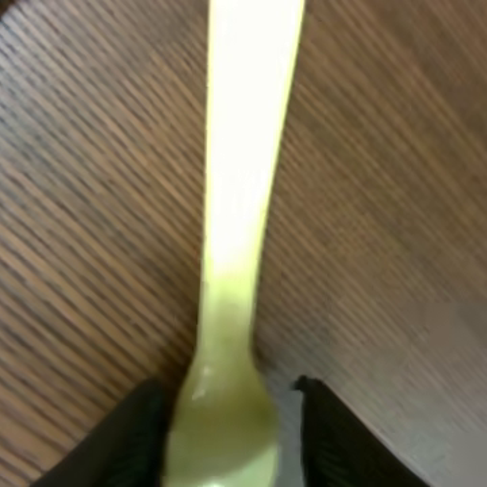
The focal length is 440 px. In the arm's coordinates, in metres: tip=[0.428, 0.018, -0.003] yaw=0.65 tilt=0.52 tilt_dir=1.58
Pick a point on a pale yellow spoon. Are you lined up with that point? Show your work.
Pale yellow spoon: pixel (222, 445)
Going straight down, the gripper lands at: (227, 394)
Offset right in the picture ≈ -0.001 m
Offset up in the picture ≈ -0.012 m
Picture right, in the arm's axes = (cos(yaw), sin(yaw)) = (cos(0.65), sin(0.65)) = (0.796, 0.605)
Picture up, in the arm's axes = (-sin(yaw), cos(yaw)) = (-0.605, 0.796)
Move = offset right × picture right + offset up × picture up = -0.001 × (0.796, 0.605) + (-0.012) × (-0.605, 0.796) = (0.006, -0.010) m
New position = tip + move = (0.428, 0.018) + (0.006, -0.010) = (0.434, 0.008) m
Length of the move = √(0.006² + (-0.010)²) = 0.012 m
Lined up (within 0.02 m)? 0.012 < 0.02, so yes
